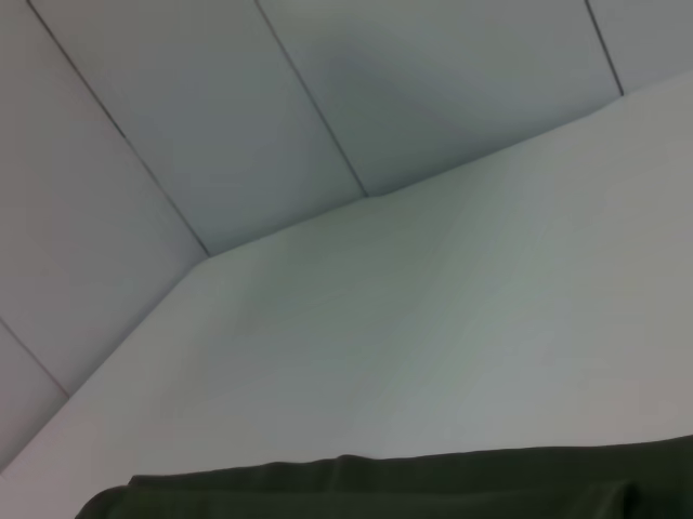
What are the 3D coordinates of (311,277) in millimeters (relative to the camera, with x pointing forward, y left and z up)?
(874, 55, -21)

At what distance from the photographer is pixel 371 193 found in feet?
3.383

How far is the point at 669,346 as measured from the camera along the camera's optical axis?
0.428 m

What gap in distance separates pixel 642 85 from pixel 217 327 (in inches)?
24.87

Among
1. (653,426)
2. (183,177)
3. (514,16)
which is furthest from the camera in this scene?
(183,177)

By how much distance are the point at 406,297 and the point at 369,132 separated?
0.376 metres

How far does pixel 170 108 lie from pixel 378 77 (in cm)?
36.4

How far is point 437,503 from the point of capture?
413mm

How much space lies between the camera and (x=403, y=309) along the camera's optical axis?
0.660 metres

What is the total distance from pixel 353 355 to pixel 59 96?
728 mm

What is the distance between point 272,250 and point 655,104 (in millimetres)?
594

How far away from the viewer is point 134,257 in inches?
44.10

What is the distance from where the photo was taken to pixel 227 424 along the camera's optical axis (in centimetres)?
64.6

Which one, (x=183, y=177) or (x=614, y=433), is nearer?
(x=614, y=433)

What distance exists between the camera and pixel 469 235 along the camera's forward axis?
2.395 ft

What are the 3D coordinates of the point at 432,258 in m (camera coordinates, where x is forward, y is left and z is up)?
(0.726, -0.089, 0.003)

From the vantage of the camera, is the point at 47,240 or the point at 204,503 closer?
the point at 204,503

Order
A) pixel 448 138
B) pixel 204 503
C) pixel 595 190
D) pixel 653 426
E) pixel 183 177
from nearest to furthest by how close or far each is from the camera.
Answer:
pixel 653 426 → pixel 204 503 → pixel 595 190 → pixel 448 138 → pixel 183 177

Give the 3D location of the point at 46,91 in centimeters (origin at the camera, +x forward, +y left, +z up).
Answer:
(104.5, 48.3, 26.9)

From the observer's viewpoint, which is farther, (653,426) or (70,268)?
(70,268)

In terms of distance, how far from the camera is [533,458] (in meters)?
0.404

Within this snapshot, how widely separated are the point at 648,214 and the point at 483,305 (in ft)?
0.532

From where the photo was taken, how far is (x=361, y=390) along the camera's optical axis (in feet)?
1.878
